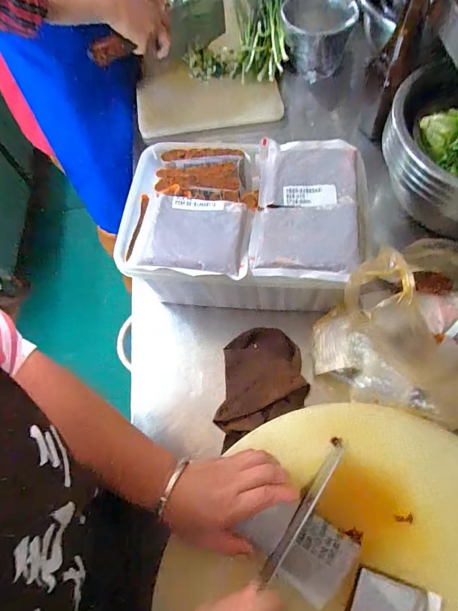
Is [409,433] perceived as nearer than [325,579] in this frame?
No

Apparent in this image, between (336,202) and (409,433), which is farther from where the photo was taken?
(336,202)

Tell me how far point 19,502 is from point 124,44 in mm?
776

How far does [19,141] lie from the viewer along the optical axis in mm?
1539

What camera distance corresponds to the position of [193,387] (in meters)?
0.497

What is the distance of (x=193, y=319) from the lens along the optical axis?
0.550m

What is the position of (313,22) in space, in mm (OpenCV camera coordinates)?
(195, -628, 817)

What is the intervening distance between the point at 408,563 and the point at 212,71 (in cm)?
96.1

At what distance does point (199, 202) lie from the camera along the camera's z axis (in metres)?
0.485

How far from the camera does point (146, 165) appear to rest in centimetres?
56.5

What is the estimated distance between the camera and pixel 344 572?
312 millimetres

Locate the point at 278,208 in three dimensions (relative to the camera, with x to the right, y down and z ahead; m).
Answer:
(0.069, -0.127, 0.474)

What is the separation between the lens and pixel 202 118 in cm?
81.5

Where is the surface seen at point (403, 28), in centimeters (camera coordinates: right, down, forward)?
(27.8, -43.3, 56.1)

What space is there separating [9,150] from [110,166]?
2.823 ft

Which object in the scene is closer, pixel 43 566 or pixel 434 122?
pixel 43 566

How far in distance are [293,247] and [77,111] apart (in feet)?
2.300

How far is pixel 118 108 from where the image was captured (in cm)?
83.6

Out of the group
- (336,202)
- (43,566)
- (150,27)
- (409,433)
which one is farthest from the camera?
(150,27)

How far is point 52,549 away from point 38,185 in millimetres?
1747

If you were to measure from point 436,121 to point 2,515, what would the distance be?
0.694 metres

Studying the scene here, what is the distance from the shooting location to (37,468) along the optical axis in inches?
8.58

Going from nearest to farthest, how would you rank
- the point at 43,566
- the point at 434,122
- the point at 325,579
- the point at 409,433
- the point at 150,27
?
the point at 43,566
the point at 325,579
the point at 409,433
the point at 434,122
the point at 150,27
